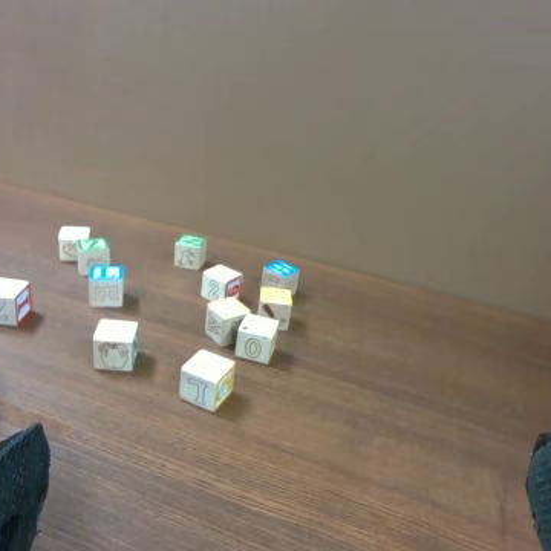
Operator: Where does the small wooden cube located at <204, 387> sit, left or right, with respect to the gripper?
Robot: Left
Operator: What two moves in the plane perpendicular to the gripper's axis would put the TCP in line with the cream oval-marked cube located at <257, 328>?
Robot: Left 2.9 centimeters, down 14.6 centimeters
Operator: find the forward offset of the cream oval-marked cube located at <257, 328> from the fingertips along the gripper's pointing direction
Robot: 29.4 centimeters
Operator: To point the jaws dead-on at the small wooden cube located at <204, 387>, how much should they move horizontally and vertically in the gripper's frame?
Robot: Left 6.3 centimeters, down 15.3 centimeters
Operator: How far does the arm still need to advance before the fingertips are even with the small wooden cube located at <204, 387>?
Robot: 22.0 centimeters
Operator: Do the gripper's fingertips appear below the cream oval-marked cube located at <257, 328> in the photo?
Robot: Yes
